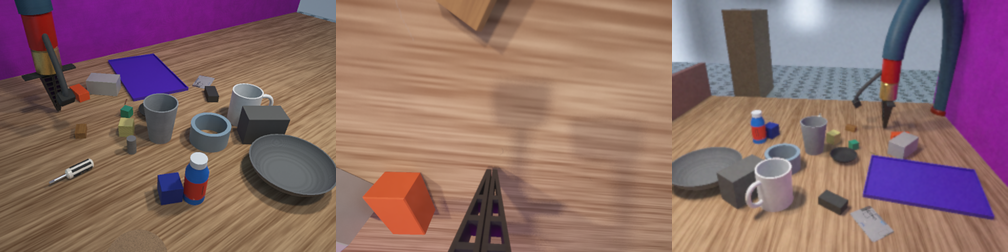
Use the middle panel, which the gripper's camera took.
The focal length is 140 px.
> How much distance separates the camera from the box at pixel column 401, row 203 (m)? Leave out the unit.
0.112
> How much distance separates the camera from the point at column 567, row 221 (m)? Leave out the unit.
0.175
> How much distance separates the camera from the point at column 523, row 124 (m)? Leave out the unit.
0.103
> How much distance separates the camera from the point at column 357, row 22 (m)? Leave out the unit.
0.072
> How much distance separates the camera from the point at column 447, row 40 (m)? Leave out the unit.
0.076
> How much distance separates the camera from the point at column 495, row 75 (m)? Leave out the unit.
0.085
